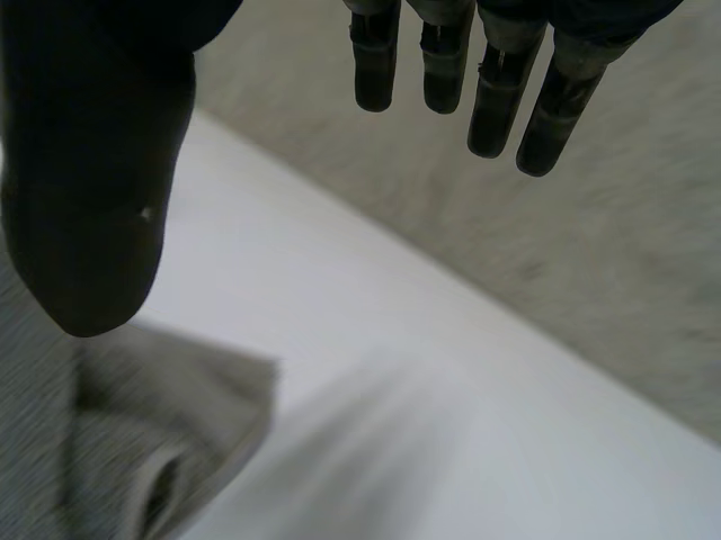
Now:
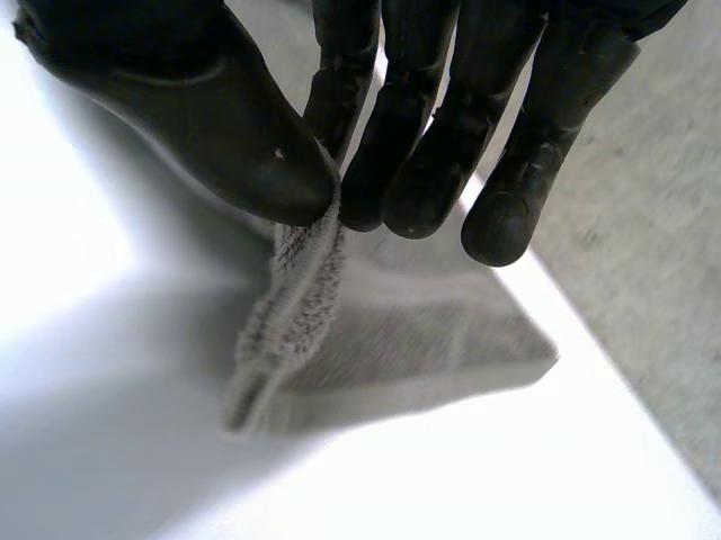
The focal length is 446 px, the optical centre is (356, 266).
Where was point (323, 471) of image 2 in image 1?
out of view
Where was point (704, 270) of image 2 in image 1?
[643, 261]
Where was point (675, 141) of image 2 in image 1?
[565, 159]
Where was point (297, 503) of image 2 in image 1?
out of view
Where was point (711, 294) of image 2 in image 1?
[659, 280]
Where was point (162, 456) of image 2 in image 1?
out of view
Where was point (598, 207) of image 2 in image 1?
[528, 237]
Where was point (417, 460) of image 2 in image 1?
out of view
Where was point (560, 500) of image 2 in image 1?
out of view
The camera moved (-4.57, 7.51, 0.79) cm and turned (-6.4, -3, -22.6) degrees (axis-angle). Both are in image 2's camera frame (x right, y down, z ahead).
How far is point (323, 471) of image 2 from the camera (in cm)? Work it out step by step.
Match in image 1: out of view, so can't triangulate
Estimated depth ≈ 18.6 cm
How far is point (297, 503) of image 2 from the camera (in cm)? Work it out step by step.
Match in image 1: out of view, so can't triangulate
Estimated depth ≈ 17.1 cm
